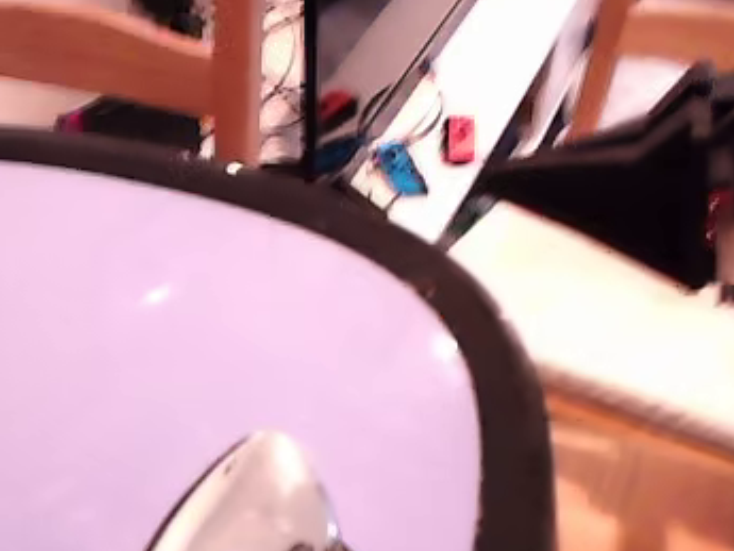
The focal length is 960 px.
nearer the camera? pixel (509,445) or pixel (515,177)
Reply in plain English. -> In this photo, of pixel (509,445) and pixel (515,177), the one closer to the camera is pixel (509,445).
Between pixel (303,549) and pixel (515,177), what's the distance? (Unit: centimeters) Reply in plain English. -> From pixel (303,549) to pixel (515,177) it is 24.7cm.
From this vantage point, how far off is pixel (464,343)? (Unit: centimeters) Reply in plain English. -> Looking through the camera, pixel (464,343) is about 16.5cm away.
Check whether the distance from the camera to pixel (496,496) exceeds 9cm. -> yes
What's the depth of pixel (681,118) in this frame? (Unit: centimeters) Reply in plain English. -> Along the camera's viewing axis, pixel (681,118) is 33.5cm out.
Does pixel (303,549) lie beyond 30cm of the camera? -> no
